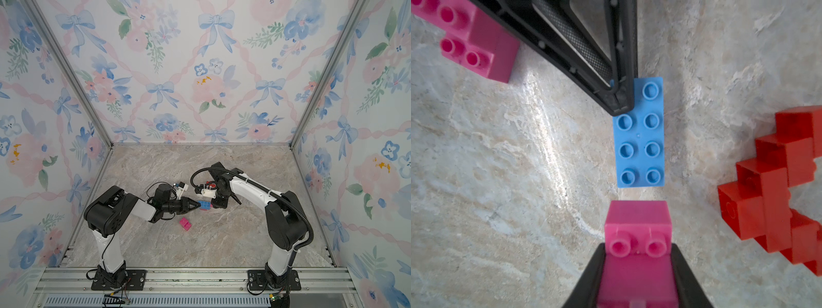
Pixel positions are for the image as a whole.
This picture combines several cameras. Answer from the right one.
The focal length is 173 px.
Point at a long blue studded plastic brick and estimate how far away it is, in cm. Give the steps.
Position in the image: (640, 133)
Endpoints: (613, 133), (664, 131)
Apparent size = √((664 − 613)² + (133 − 131)²) = 51 px
Physical size ≈ 3.1 cm
Distance = focal length × physical size ÷ apparent size = 173 × 3.1 ÷ 51 = 10.5 cm
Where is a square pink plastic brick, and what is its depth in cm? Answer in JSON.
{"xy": [638, 221], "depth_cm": 8.2}
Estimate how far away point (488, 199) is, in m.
0.15
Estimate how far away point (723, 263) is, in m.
0.18
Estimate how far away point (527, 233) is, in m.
0.16
